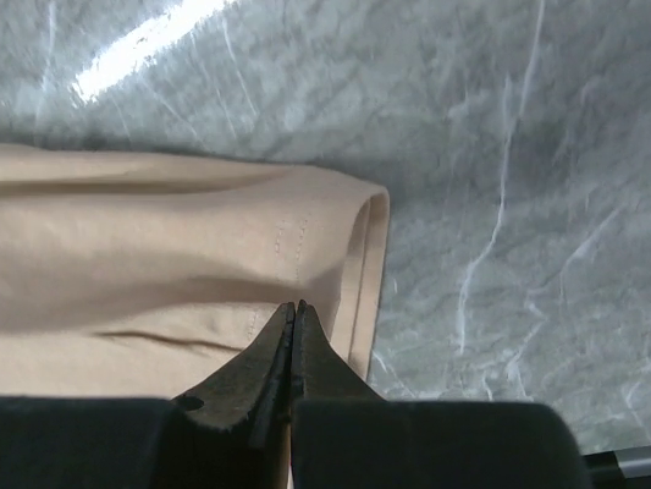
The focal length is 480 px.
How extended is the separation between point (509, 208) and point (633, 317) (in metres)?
0.066

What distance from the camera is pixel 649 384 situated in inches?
7.62

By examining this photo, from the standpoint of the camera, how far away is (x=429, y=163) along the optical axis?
0.162 meters

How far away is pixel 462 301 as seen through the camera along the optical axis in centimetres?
18.8

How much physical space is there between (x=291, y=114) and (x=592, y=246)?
0.371 ft

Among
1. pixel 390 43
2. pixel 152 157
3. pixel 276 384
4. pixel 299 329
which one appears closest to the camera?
pixel 276 384

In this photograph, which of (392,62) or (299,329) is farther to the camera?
(392,62)

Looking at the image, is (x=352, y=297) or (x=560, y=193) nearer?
(x=560, y=193)

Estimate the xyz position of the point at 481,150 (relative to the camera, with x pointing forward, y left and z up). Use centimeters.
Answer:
(15.7, -5.1, 3.0)

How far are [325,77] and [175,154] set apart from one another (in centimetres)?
6.3

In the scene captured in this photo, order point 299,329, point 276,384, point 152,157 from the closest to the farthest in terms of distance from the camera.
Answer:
point 276,384 < point 299,329 < point 152,157

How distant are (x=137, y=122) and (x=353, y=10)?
8.6cm

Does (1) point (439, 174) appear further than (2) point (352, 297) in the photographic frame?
No

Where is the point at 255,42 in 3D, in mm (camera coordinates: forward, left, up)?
(152, 22, 64)

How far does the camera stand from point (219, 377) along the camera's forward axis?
3.50 inches

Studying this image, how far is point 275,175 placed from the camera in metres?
0.170

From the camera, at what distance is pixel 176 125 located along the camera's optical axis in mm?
171

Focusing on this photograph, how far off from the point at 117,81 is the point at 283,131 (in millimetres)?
61

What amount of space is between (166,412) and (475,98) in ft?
0.463

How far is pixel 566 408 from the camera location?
0.208m

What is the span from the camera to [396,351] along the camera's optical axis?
0.208 m

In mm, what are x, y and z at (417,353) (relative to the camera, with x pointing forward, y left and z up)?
(207, -39, -47)

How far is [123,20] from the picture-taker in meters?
0.155
